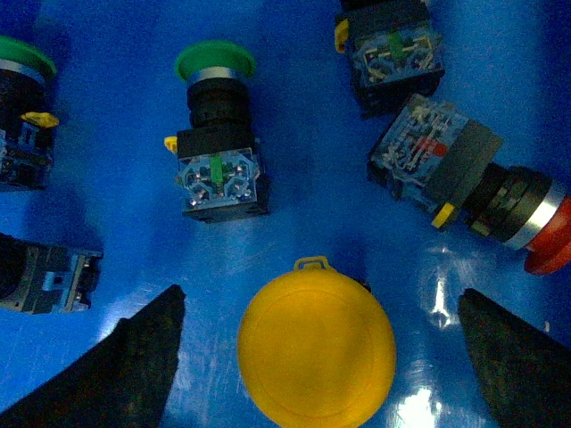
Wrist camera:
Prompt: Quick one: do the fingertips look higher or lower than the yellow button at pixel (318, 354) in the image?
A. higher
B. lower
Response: A

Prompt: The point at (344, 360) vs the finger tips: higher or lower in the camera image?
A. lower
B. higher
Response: A

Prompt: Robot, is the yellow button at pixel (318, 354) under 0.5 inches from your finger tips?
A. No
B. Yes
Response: A

